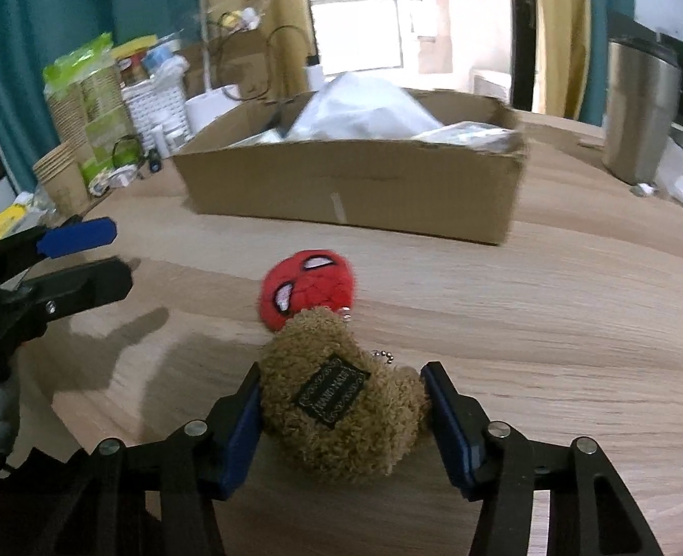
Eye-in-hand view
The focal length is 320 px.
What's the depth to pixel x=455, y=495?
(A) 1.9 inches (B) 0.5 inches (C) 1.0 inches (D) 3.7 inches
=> (D) 3.7 inches
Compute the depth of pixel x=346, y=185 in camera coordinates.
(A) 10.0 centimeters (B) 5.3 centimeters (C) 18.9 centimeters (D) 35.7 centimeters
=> (C) 18.9 centimeters
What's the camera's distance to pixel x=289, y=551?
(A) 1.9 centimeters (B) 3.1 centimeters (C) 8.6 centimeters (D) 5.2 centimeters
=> (C) 8.6 centimeters
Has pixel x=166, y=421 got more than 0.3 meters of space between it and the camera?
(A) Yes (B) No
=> (B) No
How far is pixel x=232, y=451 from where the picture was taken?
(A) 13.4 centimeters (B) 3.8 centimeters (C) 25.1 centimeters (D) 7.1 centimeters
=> (D) 7.1 centimeters
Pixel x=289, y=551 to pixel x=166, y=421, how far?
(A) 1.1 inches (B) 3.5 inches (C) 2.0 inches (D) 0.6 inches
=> (B) 3.5 inches
